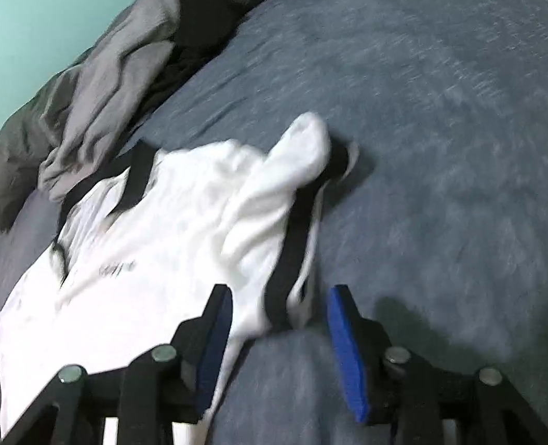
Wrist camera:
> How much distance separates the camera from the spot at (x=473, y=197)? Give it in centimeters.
Roughly 14.6 centimeters.
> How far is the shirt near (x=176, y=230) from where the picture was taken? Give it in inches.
10.5 inches from the camera.
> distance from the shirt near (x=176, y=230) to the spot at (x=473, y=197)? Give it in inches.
They're about 8.9 inches apart.
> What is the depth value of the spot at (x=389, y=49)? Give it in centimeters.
Looks like 25.4 centimeters.
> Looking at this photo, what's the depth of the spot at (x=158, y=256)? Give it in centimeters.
Looks like 26.4 centimeters.
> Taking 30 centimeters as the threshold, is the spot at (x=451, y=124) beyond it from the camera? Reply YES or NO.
NO
